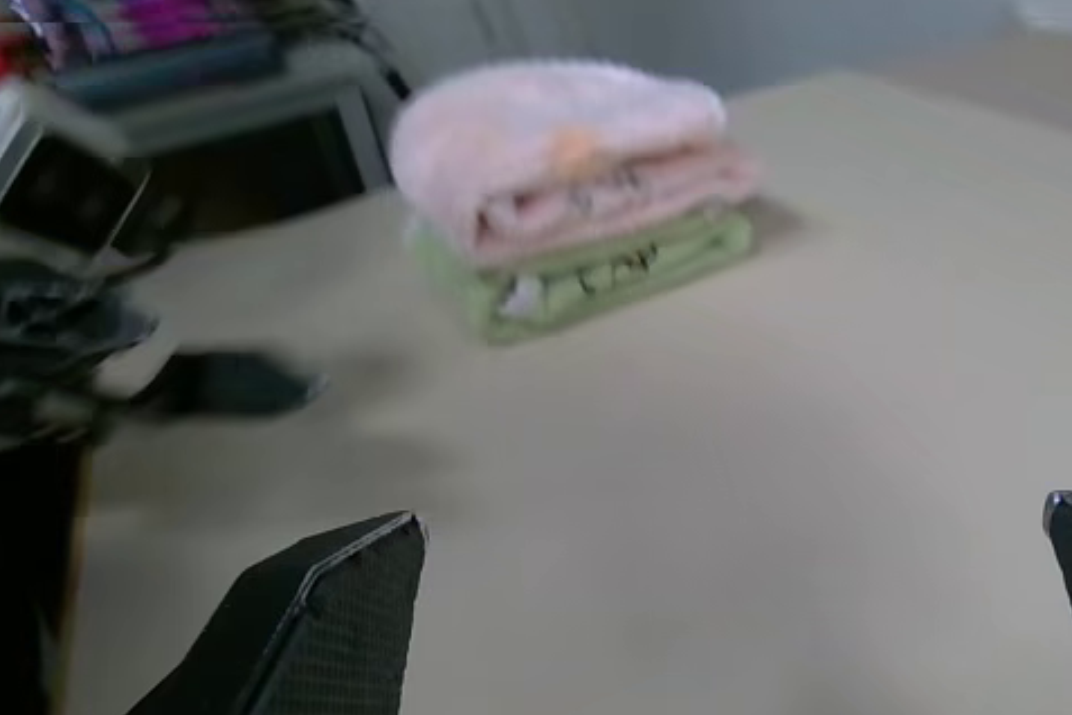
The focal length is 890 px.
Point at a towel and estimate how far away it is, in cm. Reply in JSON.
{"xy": [524, 160], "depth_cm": 39.8}
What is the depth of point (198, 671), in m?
0.064
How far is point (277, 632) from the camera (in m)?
0.067
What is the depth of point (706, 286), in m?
0.464
